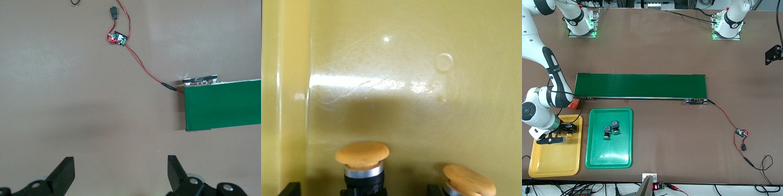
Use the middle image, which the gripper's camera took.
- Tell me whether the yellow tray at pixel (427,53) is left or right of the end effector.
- right
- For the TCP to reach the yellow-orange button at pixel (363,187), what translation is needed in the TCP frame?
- 0.2 centimetres to the left / 0.4 centimetres up / 0.2 centimetres back
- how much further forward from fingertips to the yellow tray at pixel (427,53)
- 3.2 centimetres
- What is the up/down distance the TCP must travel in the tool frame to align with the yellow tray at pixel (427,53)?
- 10.0 centimetres up
